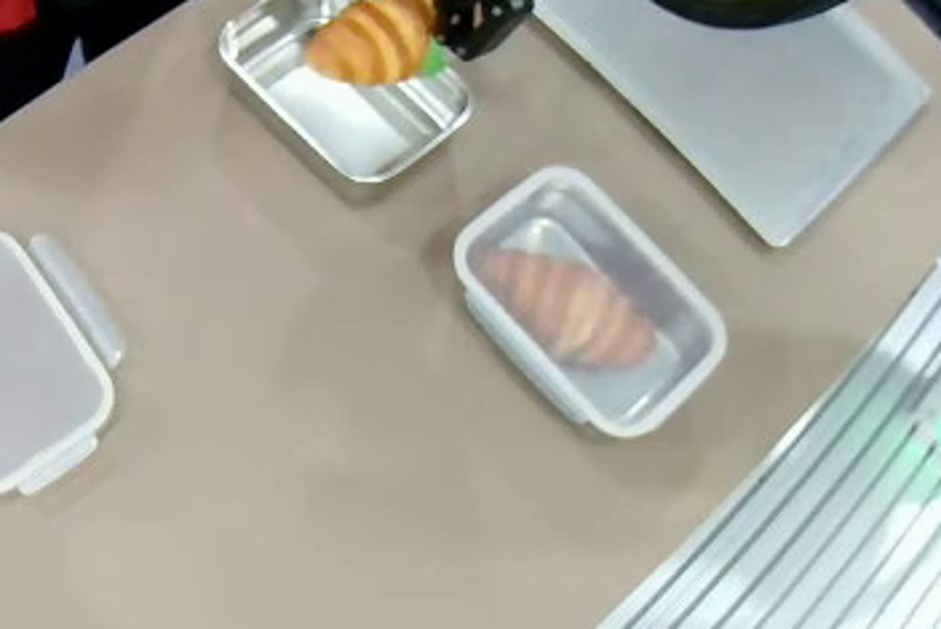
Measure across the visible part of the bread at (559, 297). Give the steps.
Real size ≈ 12.3 cm
Edge pixels: (511, 249), (626, 365)
Apparent size = √((626 − 511)² + (365 − 249)²) = 163 px
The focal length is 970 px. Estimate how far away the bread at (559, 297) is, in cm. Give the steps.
Distance = focal length × real size / apparent size = 970 × 12.3 / 163 = 73.2 cm
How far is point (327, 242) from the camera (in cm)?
72.4
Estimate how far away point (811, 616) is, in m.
0.81
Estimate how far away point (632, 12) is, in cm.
80.7
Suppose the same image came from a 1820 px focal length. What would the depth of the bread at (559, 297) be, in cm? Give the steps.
Distance = focal length × real size / apparent size = 1820 × 12.3 / 163 = 137.3 cm
